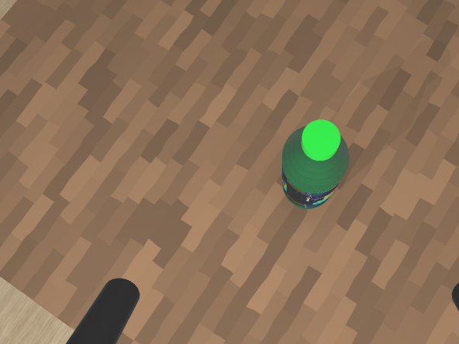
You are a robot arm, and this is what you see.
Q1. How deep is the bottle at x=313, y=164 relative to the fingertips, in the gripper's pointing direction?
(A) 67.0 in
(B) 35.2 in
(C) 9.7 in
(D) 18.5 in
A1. (C)

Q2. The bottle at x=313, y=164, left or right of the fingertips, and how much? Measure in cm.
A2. 1.7 cm right

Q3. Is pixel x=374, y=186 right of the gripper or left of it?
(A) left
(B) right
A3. (B)

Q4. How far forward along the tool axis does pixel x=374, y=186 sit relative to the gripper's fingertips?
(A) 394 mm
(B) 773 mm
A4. (A)

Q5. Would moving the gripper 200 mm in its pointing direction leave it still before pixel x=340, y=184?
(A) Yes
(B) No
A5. (A)

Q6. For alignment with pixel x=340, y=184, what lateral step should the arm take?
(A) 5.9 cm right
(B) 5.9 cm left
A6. (A)

